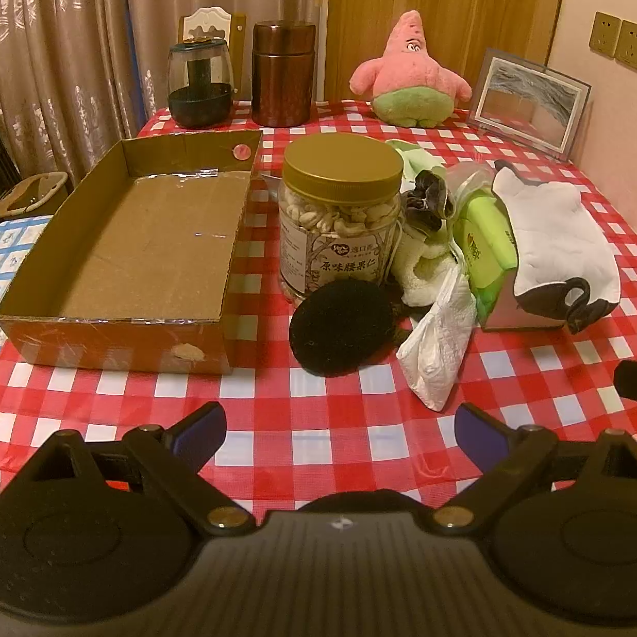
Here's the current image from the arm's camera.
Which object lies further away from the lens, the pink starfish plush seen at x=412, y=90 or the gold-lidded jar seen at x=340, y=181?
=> the pink starfish plush
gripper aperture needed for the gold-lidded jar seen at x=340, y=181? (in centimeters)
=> ~9.2 cm
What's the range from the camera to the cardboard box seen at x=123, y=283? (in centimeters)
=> ~34.4 cm
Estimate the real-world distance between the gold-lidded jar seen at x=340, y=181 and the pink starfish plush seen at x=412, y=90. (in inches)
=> ~18.2 in
